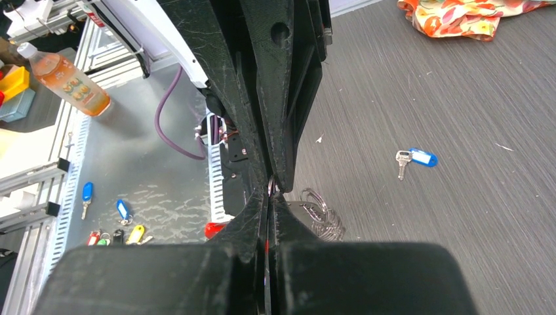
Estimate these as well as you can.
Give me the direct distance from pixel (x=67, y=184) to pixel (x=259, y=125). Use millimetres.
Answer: Around 723 mm, point to point.
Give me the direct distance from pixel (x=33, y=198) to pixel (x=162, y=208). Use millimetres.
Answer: Around 383 mm, point to point.
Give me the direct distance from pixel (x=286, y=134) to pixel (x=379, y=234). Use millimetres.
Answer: Around 356 mm, point to point.
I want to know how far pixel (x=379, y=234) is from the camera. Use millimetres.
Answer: The depth is 436 mm.
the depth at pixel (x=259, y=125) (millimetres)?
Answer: Maybe 137 mm.
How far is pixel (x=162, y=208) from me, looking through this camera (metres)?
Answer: Roughly 0.563 m from the viewpoint.
